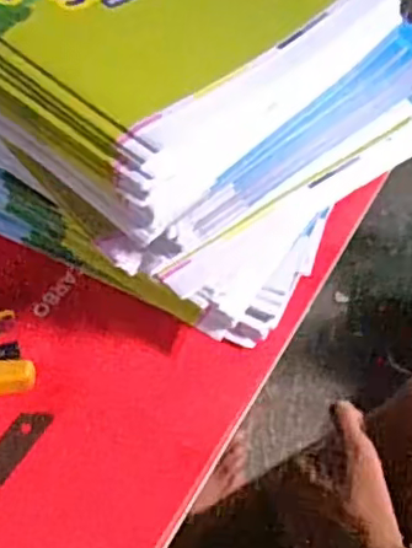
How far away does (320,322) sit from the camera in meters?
1.447

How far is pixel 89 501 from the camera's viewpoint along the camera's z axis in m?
0.397

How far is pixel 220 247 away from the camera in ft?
1.370

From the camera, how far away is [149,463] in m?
0.411

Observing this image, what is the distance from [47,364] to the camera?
16.42 inches

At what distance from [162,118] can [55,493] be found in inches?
8.03

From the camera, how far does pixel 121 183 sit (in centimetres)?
36.0

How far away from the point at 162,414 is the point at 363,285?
3.760 ft

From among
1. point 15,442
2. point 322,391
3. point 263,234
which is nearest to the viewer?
point 15,442

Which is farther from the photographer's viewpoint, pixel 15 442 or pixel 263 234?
pixel 263 234

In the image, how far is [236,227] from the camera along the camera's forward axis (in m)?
0.421

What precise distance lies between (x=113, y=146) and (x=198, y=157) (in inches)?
1.85

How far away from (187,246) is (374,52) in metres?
0.175

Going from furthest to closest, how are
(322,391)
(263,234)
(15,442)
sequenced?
(322,391) > (263,234) > (15,442)

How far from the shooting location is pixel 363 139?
0.477 meters

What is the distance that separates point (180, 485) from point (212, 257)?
0.417 feet

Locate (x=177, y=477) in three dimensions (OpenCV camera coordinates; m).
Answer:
(-0.016, 0.113, 0.411)

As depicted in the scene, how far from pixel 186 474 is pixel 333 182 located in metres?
0.200

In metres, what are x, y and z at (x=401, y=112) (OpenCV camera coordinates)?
(0.126, -0.104, 0.500)

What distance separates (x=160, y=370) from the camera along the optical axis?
434 mm

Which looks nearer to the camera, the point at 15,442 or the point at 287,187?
the point at 15,442

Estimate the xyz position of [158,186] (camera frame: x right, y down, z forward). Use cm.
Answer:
(-2.3, -4.1, 35.8)

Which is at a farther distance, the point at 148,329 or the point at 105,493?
the point at 148,329
